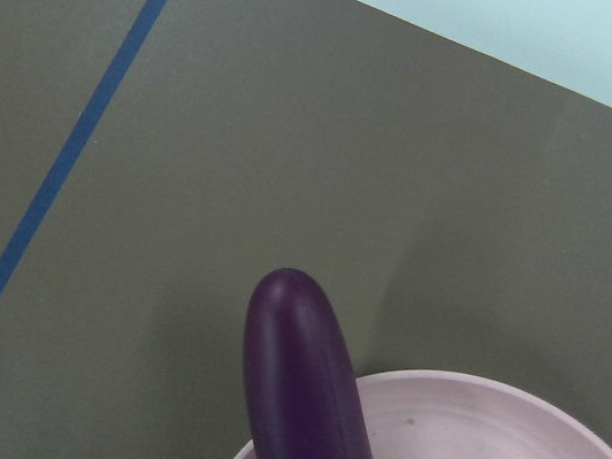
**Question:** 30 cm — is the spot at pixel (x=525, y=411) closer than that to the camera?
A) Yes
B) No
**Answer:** A) Yes

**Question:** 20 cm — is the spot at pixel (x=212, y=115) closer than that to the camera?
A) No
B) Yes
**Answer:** A) No

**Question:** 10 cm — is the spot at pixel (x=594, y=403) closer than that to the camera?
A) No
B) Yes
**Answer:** A) No

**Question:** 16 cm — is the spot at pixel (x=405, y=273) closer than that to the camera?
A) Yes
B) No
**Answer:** B) No

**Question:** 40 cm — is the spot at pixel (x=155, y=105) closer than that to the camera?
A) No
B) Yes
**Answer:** B) Yes

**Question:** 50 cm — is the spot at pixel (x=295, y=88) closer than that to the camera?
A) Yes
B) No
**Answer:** A) Yes

